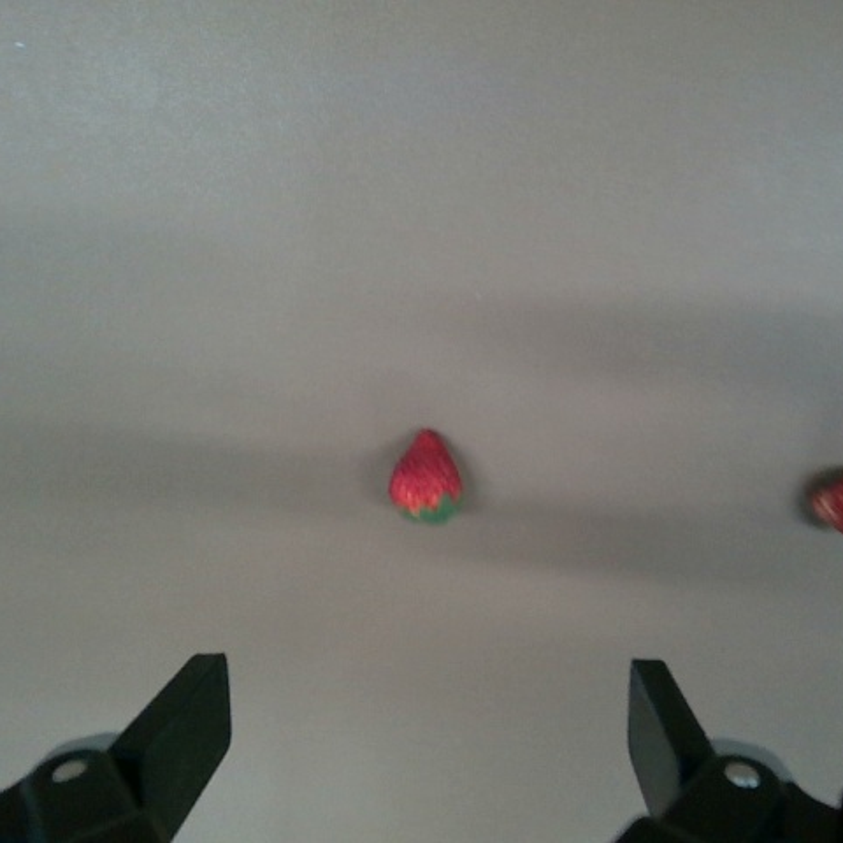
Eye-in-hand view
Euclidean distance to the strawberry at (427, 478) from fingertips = 121 millimetres.
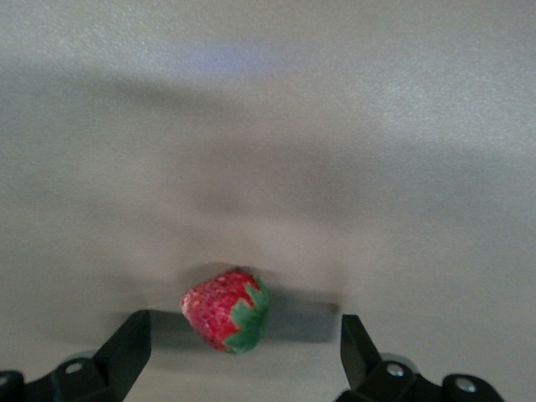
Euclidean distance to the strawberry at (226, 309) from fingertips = 45 millimetres.
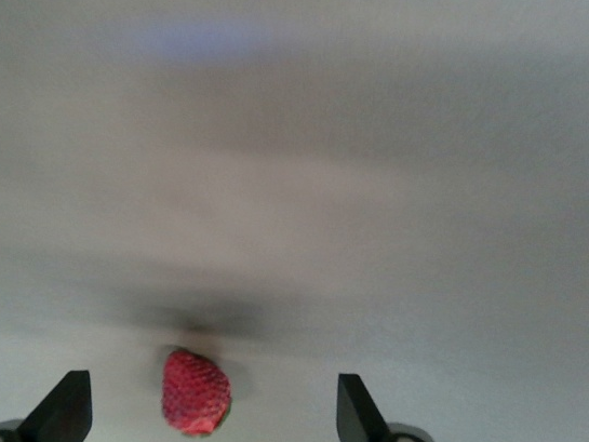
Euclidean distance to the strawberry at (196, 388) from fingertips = 24 millimetres.
